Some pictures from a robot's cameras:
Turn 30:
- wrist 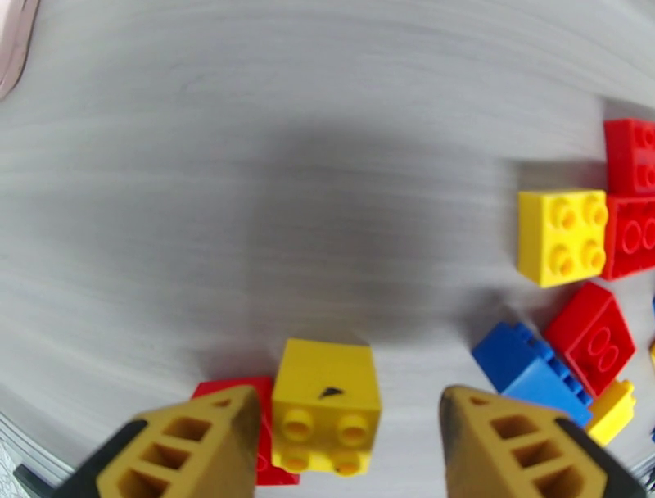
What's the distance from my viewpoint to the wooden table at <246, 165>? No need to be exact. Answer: Around 0.11 meters.
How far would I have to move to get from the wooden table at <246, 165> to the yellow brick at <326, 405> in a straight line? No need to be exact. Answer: Around 0.08 meters.
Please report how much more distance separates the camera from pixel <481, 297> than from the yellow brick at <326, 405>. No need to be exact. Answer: Around 0.04 meters.
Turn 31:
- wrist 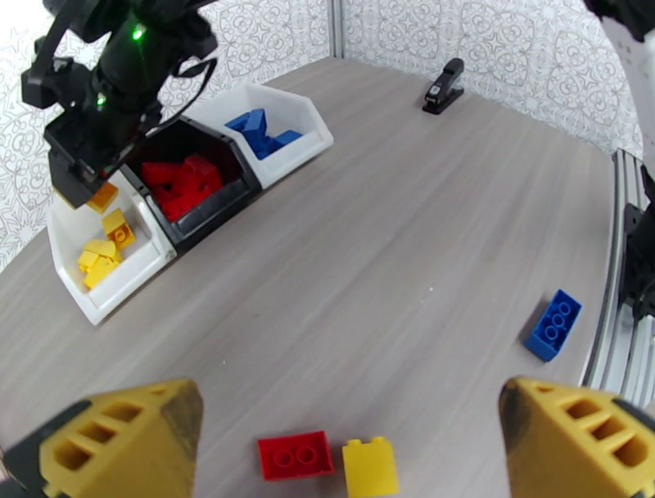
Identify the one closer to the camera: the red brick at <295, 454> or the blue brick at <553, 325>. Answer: The red brick.
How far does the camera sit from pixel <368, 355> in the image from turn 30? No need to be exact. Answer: Around 0.11 meters.
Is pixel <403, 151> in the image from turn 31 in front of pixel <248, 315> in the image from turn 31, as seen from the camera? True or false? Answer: False.
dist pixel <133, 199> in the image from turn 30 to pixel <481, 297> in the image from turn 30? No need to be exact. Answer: Around 0.14 meters.
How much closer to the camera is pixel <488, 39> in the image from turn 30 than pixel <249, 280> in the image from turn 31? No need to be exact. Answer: 0.22 meters.
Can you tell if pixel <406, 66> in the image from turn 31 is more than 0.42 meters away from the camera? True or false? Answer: True.
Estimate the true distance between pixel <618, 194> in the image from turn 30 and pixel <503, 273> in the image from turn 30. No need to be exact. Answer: Around 0.07 meters.
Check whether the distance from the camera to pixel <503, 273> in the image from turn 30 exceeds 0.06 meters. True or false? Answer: True.
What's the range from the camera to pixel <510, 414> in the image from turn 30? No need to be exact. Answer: Around 0.07 meters.
